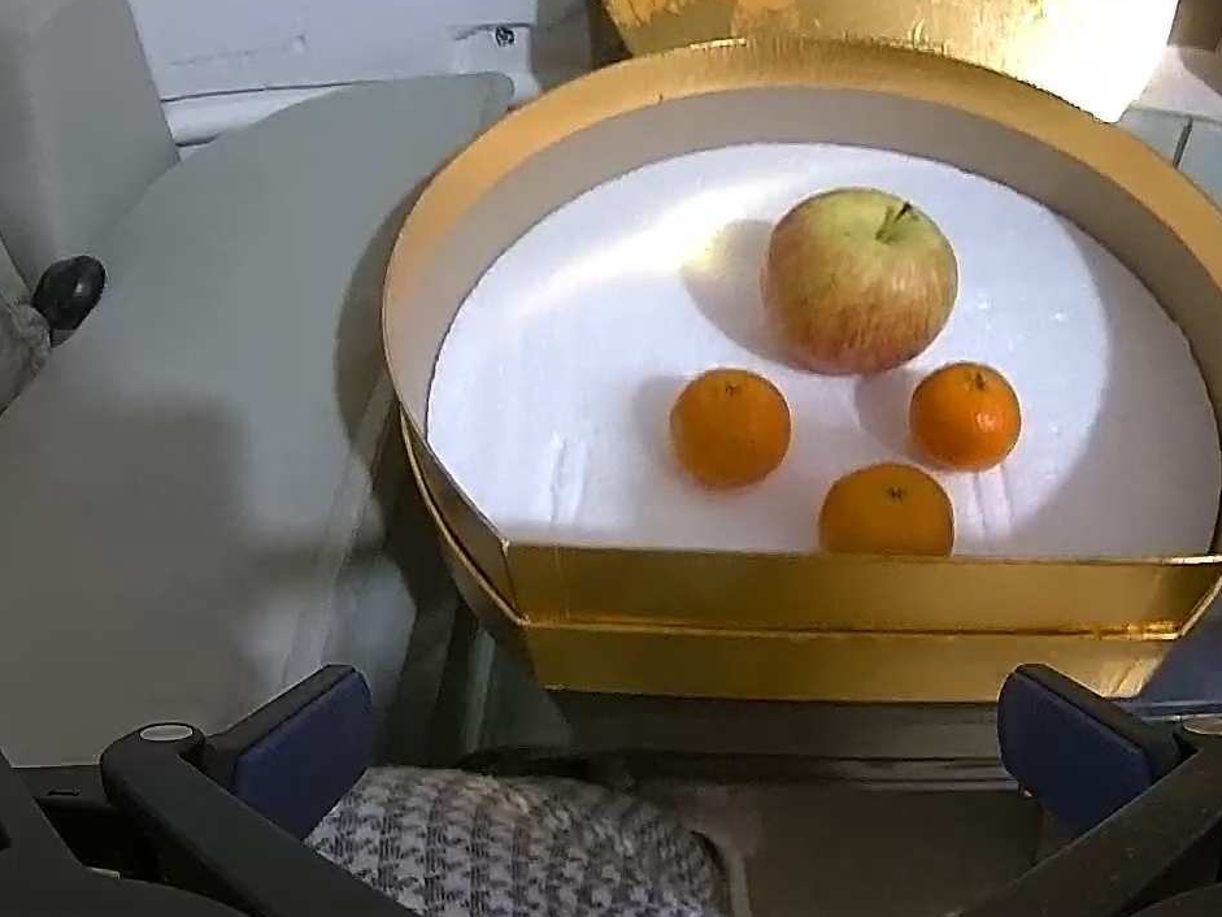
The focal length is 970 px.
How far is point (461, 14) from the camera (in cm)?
58.7
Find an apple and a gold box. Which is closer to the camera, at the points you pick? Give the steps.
Apple: pixel (860, 279), depth ≈ 36.0 cm
Gold box: pixel (852, 568), depth ≈ 26.7 cm
Compare the depths: 26.7 < 36.0
Closer to the camera: gold box
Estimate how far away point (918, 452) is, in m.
0.369
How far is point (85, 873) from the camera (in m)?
0.061
